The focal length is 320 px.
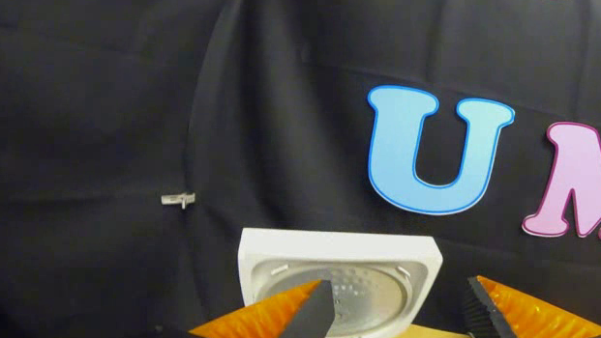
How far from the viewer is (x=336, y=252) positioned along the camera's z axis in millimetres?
311

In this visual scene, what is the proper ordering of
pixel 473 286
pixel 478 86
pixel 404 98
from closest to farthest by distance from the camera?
pixel 473 286 < pixel 478 86 < pixel 404 98

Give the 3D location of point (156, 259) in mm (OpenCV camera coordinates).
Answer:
(-444, 299, 810)

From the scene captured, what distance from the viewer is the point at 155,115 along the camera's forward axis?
75.3 cm

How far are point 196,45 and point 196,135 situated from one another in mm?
282

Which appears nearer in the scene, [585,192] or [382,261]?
[382,261]

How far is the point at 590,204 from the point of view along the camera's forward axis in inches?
17.23

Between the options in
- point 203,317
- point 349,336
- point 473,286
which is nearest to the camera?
point 473,286

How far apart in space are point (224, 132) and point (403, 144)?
0.484m

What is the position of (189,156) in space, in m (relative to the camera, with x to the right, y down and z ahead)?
(-0.326, -0.032, 0.857)

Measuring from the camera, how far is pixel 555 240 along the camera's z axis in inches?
19.07

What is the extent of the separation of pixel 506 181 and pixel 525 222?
11.5 centimetres

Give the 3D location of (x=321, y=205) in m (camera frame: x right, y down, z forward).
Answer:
(0.048, 0.097, 0.730)

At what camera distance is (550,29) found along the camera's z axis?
0.436 meters

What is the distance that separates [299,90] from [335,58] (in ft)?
0.408

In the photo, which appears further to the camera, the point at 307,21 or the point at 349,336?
the point at 307,21

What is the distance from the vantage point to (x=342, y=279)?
1.133 ft

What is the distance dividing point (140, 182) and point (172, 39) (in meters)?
0.424

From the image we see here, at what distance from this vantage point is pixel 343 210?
28.26 inches

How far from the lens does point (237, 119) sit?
0.825 meters

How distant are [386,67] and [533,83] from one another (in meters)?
0.335

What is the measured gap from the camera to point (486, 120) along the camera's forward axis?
1.798 ft

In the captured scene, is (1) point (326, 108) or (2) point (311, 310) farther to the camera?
(1) point (326, 108)
